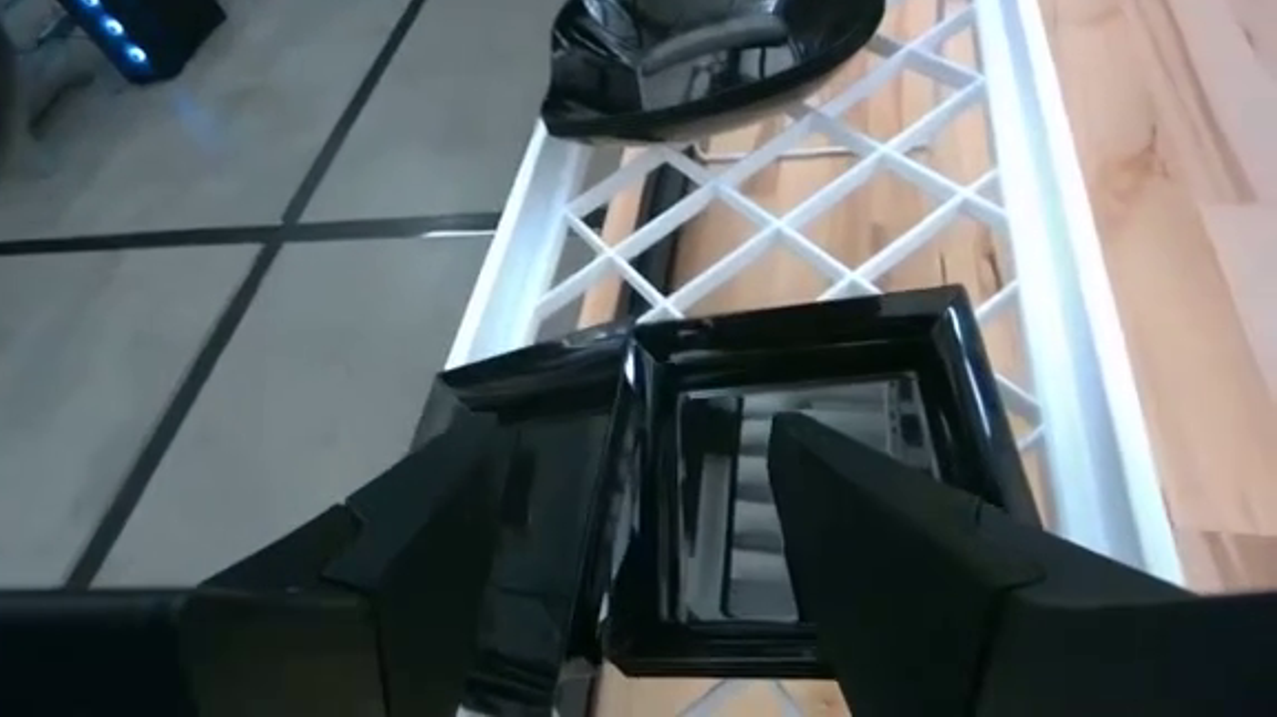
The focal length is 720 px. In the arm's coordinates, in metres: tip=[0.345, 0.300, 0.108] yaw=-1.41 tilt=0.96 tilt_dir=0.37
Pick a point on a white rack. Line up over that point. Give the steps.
White rack: pixel (1078, 403)
Going straight down, the gripper lands at: (668, 505)
Gap right in the picture ≈ 0.076 m
Gap up in the picture ≈ 0.017 m
Picture right, in the arm's axes = (cos(yaw), sin(yaw)) = (cos(-1.41), sin(-1.41)) = (0.160, -0.987)
Picture up, in the arm's axes = (-sin(yaw), cos(yaw)) = (0.987, 0.160)
Move = gap right * picture right + gap up * picture up = 0.076 * (0.160, -0.987) + 0.017 * (0.987, 0.160) = (0.029, -0.072) m
Target = tip + move = (0.345, 0.300) + (0.029, -0.072) = (0.374, 0.228) m
Distance to move = sqrt(0.029^2 + (-0.072)^2) = 0.078 m
Lined up before the move (within 0.02 m)? 0.078 >= 0.02, so no
